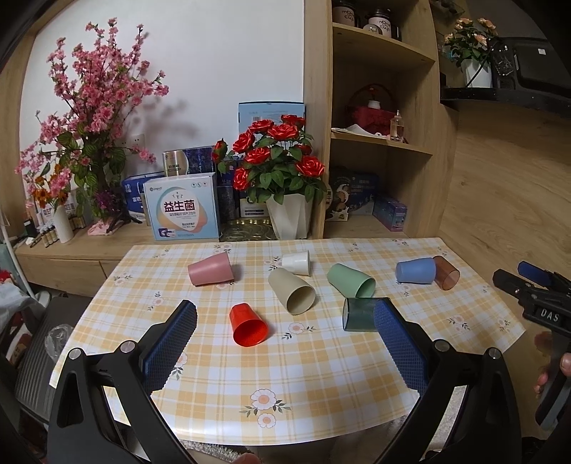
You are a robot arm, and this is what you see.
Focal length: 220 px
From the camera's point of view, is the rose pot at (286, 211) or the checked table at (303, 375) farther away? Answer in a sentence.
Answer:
Of the checked table at (303, 375) and the rose pot at (286, 211), the one sitting further away is the rose pot.
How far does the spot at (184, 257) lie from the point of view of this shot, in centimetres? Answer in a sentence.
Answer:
The spot at (184, 257) has a depth from the camera of 63.0 centimetres.
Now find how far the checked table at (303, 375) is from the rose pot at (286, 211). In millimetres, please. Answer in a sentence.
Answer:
The straight-line distance between the rose pot at (286, 211) and the checked table at (303, 375) is 495 millimetres.
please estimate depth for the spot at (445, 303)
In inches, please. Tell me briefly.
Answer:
The depth of the spot at (445, 303) is 17.4 inches.
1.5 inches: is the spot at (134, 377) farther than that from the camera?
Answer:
yes
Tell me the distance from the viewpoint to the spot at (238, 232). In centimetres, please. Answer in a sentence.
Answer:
The camera is separated from the spot at (238, 232) by 84.1 centimetres.
